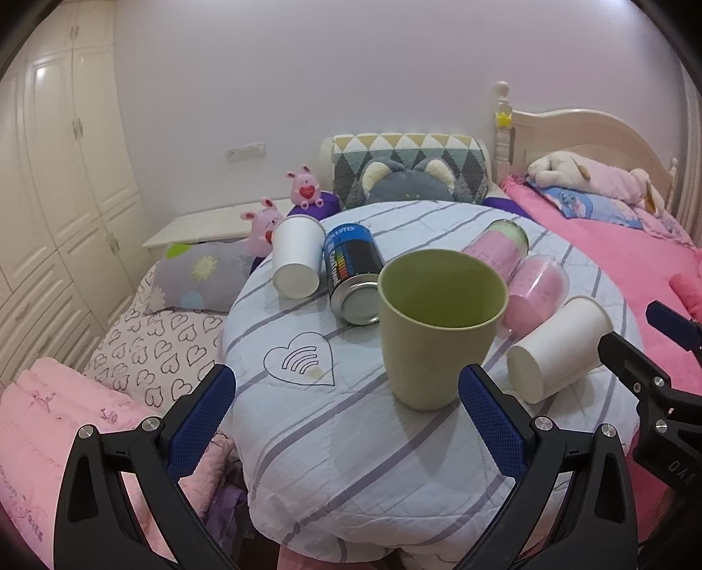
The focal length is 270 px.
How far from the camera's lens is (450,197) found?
3.040 ft

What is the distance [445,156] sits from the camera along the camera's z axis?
976mm

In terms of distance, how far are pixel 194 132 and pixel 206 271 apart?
0.902m

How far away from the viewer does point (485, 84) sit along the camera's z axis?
859 mm

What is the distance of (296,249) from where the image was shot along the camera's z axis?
29.5 centimetres

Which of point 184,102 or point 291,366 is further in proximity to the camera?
point 184,102

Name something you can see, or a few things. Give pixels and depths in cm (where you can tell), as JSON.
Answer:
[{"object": "blue can", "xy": [353, 275], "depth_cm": 23.8}, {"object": "round striped table", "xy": [351, 460], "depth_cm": 16.0}, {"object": "green cup", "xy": [434, 324]}]

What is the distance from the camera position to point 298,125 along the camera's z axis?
1136 mm

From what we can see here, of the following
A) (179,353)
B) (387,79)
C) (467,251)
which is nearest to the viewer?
(467,251)

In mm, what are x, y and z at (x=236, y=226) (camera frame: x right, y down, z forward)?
(-519, -298, 1192)

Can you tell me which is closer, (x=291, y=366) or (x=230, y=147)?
(x=291, y=366)

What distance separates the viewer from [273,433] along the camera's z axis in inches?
7.20

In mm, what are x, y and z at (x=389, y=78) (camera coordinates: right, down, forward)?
(199, -949, 936)

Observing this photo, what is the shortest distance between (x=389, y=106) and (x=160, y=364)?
4.684 ft

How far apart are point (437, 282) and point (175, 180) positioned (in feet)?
5.855

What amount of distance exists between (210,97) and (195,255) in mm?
884

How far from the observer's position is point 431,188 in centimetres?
91.6

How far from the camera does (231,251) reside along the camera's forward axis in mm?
1013
